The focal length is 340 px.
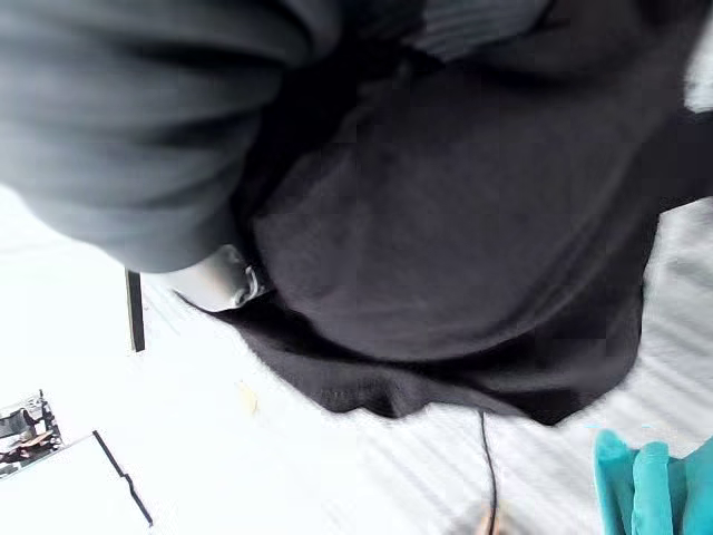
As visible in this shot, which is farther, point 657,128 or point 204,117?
point 657,128

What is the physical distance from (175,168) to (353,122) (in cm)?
4.4

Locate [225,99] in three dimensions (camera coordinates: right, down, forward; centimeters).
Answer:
(-2.3, -3.5, 6.4)

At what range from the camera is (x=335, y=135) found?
0.085 m

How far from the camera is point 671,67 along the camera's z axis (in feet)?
0.352

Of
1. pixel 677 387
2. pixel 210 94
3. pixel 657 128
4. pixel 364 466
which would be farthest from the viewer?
pixel 364 466

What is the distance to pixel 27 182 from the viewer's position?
0.071m

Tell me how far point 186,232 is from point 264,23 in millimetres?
51

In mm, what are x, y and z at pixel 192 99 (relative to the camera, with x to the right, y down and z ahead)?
(-28, -33, 61)

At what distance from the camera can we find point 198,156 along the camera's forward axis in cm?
7.2

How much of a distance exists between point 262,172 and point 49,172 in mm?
45

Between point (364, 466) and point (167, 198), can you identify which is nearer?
point (167, 198)

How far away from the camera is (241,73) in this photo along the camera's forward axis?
0.063 meters

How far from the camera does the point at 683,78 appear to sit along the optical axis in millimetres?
110

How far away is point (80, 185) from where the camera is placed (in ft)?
0.237

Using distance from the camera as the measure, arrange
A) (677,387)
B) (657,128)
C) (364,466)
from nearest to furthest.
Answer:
1. (657,128)
2. (677,387)
3. (364,466)

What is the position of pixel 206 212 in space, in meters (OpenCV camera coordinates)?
(-0.036, -0.018, 0.086)

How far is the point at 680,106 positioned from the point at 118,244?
18.8 cm

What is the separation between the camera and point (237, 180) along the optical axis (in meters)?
0.082

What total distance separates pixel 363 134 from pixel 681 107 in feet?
0.405

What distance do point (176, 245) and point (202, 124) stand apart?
36mm

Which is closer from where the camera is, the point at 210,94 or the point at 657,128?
the point at 210,94

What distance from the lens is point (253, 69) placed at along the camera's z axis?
0.212ft
